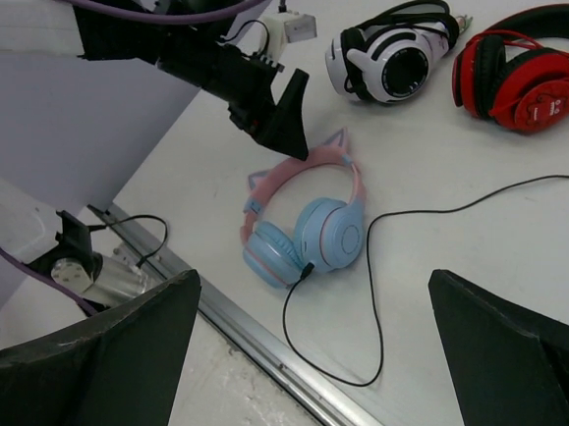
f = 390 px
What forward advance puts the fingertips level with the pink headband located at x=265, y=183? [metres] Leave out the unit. 0.330
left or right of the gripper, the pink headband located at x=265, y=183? left
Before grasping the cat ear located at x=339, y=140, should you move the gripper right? yes
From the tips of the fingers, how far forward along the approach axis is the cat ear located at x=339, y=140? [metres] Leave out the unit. 0.361
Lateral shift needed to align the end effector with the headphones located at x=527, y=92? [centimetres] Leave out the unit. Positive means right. +21.5
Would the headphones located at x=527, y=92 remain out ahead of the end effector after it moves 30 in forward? no
